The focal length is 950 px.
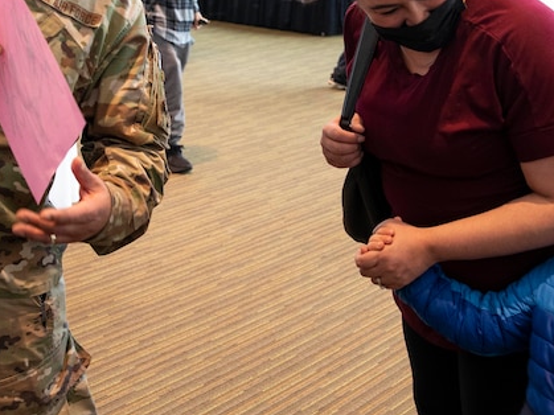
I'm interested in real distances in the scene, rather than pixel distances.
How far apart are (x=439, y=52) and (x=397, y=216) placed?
1.09ft

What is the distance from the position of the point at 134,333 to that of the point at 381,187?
176cm

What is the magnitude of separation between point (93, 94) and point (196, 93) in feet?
18.5

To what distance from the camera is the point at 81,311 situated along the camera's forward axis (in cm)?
338

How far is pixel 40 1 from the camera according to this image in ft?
4.51

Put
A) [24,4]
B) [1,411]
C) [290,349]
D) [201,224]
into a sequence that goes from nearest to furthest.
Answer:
[24,4] < [1,411] < [290,349] < [201,224]

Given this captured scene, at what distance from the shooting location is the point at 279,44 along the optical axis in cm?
962

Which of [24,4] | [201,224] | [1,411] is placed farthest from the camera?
[201,224]

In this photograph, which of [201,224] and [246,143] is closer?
[201,224]

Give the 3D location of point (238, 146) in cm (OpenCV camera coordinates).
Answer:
(-23, -37, 568)

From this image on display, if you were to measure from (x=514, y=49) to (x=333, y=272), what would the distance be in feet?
8.40

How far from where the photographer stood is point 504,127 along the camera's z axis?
143 cm

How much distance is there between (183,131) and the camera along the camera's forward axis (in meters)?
5.38

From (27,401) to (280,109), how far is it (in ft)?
17.6

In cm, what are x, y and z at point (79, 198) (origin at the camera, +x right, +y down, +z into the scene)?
(-28, -1, 135)

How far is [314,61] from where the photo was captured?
28.6 feet

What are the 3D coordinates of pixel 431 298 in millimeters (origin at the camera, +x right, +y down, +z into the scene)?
(247, 144, 1560)

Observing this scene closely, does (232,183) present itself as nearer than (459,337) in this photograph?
No

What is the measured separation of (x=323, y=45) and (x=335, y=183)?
481 centimetres

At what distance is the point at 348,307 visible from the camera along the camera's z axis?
11.7 ft

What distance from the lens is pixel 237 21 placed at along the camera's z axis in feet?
35.6

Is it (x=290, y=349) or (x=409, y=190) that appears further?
(x=290, y=349)

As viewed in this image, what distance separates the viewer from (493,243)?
145cm
